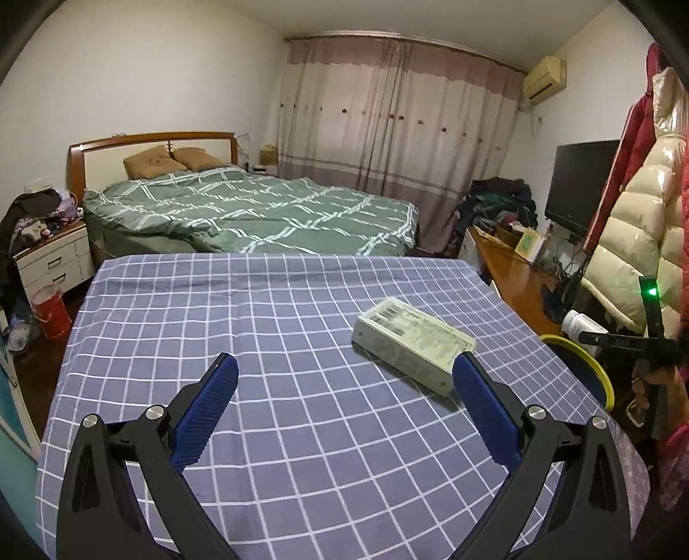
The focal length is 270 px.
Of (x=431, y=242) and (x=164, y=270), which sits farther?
(x=431, y=242)

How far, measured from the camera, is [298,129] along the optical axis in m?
2.871

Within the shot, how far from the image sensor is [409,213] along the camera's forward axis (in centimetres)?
181.3

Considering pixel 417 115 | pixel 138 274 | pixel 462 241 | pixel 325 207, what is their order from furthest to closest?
pixel 417 115, pixel 462 241, pixel 325 207, pixel 138 274

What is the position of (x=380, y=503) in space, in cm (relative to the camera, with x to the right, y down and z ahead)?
(2.6, 14.4, 12.8)

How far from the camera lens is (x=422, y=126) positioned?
2.453 metres

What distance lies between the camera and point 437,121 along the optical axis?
2.380 metres

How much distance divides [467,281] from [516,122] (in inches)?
117.66

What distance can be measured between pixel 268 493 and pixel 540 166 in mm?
2787

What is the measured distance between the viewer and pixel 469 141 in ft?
7.701

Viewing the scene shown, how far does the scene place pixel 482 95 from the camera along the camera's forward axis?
2.057m

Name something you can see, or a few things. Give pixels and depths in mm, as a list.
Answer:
- checked desk [266, 343]: 250 mm
- flat white box [414, 343]: 240 mm

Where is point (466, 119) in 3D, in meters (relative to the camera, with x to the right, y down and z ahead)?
(1.372, -1.804, 2.254)

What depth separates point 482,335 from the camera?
31.6 cm

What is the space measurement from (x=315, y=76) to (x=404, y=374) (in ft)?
11.545

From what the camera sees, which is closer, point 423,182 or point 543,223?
point 543,223

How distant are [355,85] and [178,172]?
2.213 metres

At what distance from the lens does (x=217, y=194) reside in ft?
4.903
